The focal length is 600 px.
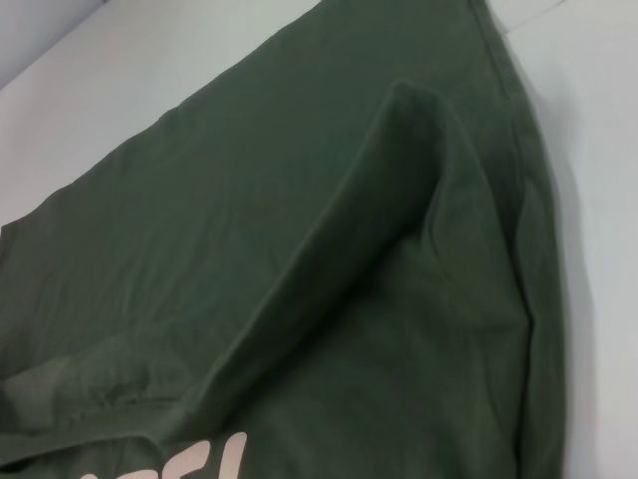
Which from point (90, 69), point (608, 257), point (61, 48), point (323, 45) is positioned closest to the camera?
point (608, 257)

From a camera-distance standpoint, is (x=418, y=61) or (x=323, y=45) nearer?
(x=418, y=61)

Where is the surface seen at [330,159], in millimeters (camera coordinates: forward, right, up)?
(373, 4, 51)

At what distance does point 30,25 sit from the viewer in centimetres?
99.2

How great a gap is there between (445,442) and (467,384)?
0.92 inches

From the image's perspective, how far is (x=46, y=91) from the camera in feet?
2.914

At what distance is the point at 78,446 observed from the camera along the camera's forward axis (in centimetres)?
36.9

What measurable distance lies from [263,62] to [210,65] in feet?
0.298

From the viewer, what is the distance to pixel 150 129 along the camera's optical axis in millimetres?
572

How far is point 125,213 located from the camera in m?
0.505

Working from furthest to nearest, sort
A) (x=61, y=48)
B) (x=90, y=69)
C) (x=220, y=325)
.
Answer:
(x=61, y=48) → (x=90, y=69) → (x=220, y=325)

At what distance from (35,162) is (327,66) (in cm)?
45.8

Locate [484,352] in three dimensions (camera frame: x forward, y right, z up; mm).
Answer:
(238, 63, -43)

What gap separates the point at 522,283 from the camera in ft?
0.809

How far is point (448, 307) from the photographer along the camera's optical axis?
0.256 m

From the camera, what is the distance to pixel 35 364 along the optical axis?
1.486 feet

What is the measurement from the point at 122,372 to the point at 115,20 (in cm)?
66.5

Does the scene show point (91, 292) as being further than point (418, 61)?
Yes

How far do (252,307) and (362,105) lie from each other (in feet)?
0.485

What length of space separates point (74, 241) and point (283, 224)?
10.18 inches

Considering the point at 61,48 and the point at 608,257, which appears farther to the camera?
the point at 61,48

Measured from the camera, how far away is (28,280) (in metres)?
0.546

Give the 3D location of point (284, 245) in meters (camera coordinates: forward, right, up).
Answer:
(0.351, -0.023, -0.002)
